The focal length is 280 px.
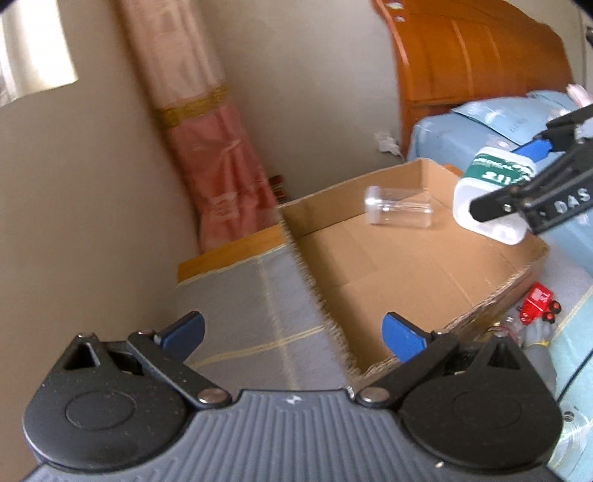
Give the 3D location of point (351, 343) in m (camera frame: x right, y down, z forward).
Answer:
(0.058, 0.094, 0.261)

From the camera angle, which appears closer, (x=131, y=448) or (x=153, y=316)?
(x=131, y=448)

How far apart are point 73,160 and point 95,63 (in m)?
0.264

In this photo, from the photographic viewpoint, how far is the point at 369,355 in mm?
247

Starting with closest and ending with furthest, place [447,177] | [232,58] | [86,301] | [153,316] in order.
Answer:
1. [86,301]
2. [447,177]
3. [153,316]
4. [232,58]

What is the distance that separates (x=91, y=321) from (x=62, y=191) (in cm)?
16.0

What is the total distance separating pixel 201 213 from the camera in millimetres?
871

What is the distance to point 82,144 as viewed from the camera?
11.78 inches

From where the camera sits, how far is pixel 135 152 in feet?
1.631

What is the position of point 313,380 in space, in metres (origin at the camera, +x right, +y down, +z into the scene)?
(0.020, 0.133, 0.257)

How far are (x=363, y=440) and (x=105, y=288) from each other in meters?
0.350

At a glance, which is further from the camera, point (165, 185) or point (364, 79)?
point (364, 79)

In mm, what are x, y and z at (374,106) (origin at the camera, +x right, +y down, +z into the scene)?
(367, -647, 1098)

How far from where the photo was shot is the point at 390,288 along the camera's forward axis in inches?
11.66

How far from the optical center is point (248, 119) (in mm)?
1019

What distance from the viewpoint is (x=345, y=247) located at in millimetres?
365

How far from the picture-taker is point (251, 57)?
0.868m

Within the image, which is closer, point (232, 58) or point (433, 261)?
point (433, 261)

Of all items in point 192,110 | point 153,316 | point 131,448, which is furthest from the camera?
point 192,110

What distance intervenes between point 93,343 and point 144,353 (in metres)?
0.022

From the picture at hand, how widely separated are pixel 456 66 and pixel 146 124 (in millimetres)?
1210

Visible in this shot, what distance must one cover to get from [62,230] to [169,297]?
0.857ft

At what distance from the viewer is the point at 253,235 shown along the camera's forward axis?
44.5cm
